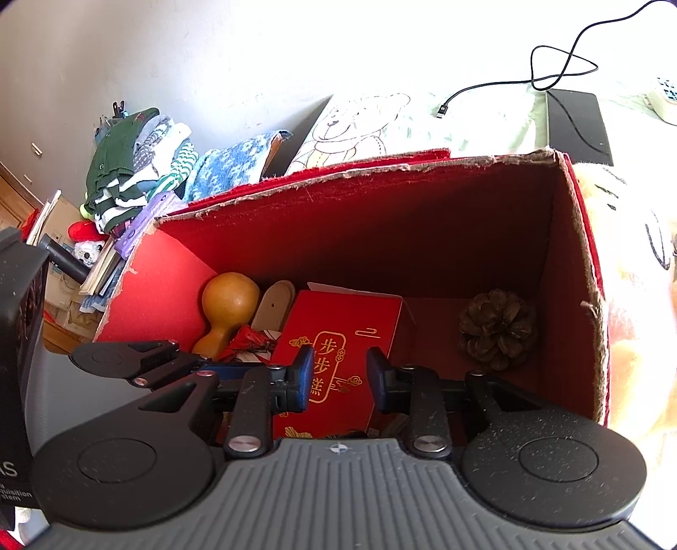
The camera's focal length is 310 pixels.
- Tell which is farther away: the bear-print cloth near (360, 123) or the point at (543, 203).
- the bear-print cloth near (360, 123)
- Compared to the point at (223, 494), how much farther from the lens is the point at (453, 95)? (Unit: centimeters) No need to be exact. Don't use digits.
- thirty-two centimetres
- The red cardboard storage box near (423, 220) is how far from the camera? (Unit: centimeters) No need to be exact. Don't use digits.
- sixteen centimetres
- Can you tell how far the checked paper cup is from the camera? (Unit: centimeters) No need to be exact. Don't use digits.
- can't see any checked paper cup
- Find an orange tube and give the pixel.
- no orange tube in this image
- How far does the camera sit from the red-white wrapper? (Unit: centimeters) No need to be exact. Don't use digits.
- twenty-two centimetres
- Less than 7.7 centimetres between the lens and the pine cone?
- no
